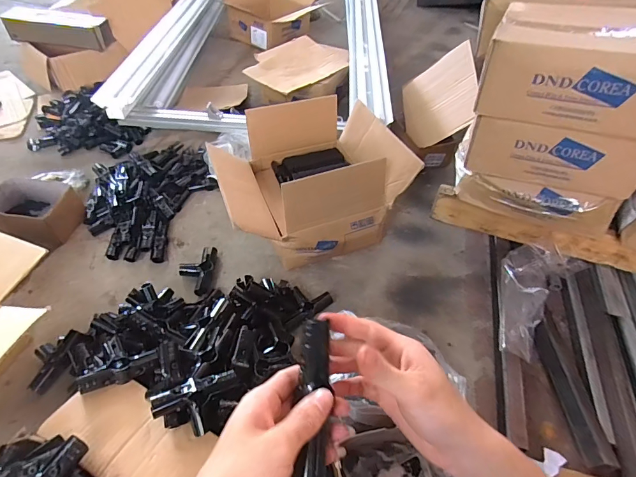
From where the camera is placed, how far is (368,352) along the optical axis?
0.980 ft

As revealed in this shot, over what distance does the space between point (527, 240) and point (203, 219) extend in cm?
87.4

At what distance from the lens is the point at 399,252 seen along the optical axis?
1055 mm

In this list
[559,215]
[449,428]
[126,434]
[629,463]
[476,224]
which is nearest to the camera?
[449,428]

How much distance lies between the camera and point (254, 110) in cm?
102.0

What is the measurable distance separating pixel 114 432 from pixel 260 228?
0.469 meters

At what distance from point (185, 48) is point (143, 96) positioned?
1.579ft

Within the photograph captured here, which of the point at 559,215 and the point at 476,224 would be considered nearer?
the point at 559,215

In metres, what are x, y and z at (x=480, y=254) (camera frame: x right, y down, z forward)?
(0.450, 0.046, 1.075)

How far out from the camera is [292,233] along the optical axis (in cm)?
89.6

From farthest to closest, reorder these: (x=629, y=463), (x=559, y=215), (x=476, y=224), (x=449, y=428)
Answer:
(x=476, y=224)
(x=559, y=215)
(x=629, y=463)
(x=449, y=428)

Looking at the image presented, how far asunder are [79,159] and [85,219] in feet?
1.244

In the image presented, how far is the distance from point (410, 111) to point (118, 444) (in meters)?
1.275

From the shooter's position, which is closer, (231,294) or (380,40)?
(231,294)

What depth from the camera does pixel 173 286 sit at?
0.929 metres

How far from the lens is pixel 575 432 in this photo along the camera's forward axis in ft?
2.448

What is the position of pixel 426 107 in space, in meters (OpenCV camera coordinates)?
(0.364, -0.443, 1.298)

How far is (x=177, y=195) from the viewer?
1.116m

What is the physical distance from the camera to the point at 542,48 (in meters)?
0.667

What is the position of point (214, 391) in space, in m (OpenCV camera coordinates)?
(-0.166, 0.243, 0.595)

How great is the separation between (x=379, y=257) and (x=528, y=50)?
22.02 inches

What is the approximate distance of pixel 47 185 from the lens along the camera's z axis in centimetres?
107.8

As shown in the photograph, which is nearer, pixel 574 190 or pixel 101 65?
pixel 574 190
